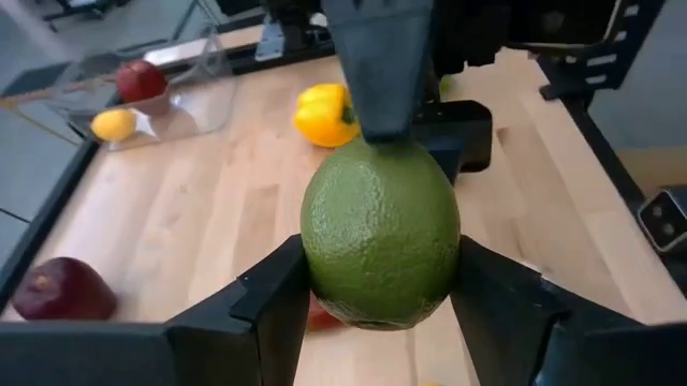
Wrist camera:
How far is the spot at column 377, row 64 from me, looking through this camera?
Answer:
roughly 0.093m
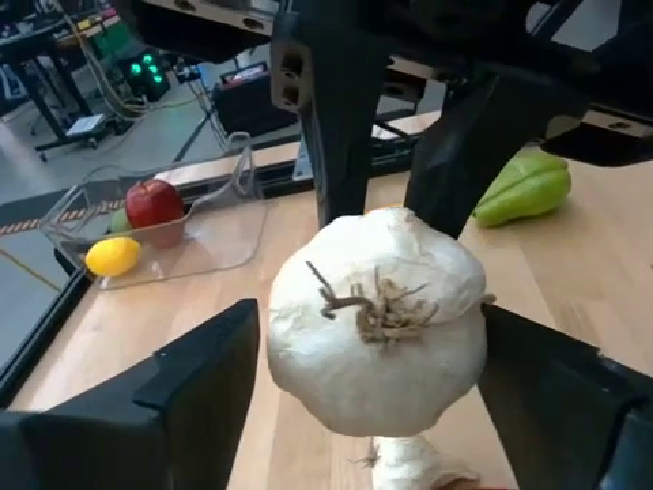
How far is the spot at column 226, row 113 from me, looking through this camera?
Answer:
roughly 3.092m
